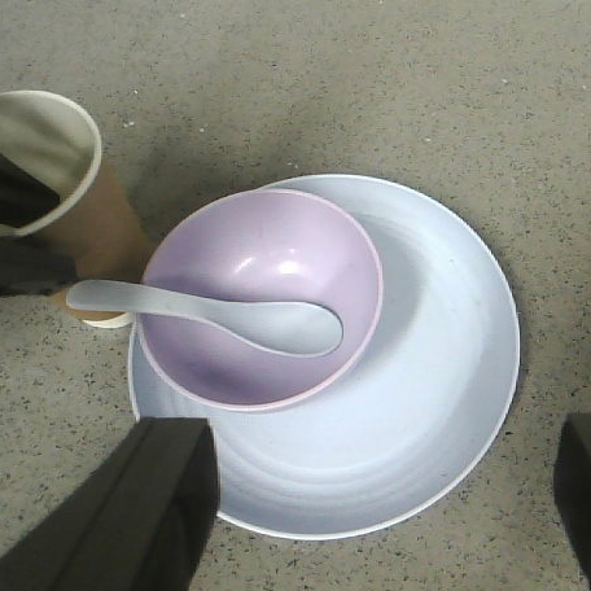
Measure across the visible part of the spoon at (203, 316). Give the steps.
Actual size: about 14.9 cm
Endpoints: (66, 300), (341, 334)
Size in pixels = sqrt((341 - 66)^2 + (334 - 300)^2) = 277 px
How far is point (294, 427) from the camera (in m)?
0.371
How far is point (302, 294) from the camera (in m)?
0.403
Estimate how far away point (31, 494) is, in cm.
36.1
